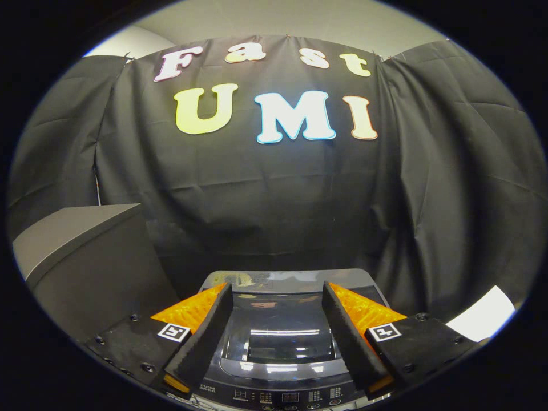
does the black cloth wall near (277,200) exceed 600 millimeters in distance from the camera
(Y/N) Y.
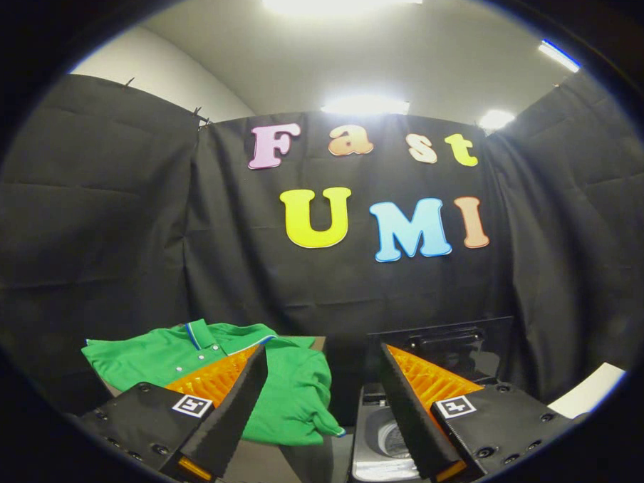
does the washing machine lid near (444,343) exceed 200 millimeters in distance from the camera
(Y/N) Y.
